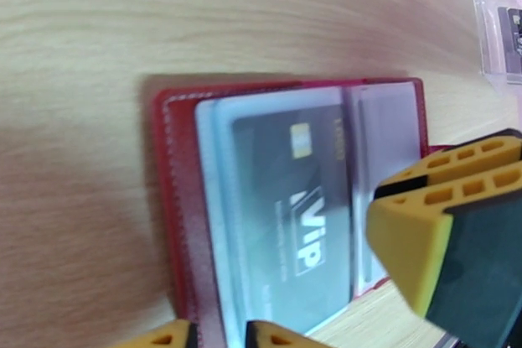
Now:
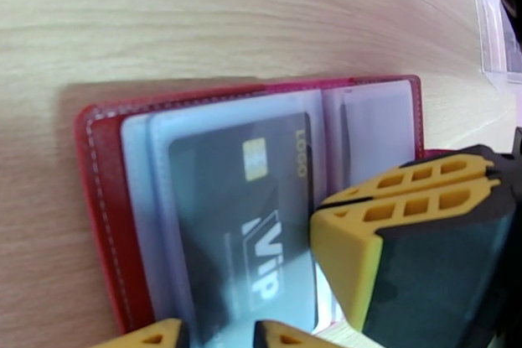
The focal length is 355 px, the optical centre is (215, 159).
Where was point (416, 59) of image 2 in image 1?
[420, 59]
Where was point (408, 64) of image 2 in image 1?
[413, 63]
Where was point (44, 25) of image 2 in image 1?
[119, 11]
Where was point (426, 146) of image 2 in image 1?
[430, 141]
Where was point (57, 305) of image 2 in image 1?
[118, 256]
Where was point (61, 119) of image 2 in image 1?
[133, 89]
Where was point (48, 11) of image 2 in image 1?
[122, 0]
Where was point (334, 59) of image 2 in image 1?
[349, 54]
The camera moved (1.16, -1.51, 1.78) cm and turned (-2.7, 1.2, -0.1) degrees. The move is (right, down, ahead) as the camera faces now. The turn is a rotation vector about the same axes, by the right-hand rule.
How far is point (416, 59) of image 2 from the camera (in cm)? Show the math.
Same point in image 1: (420, 59)
Lens distortion: too large to triangulate
Estimated depth ~ 16.5 cm
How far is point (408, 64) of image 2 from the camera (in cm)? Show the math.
Same point in image 1: (413, 63)
Lens distortion: too large to triangulate
Estimated depth ~ 16.0 cm
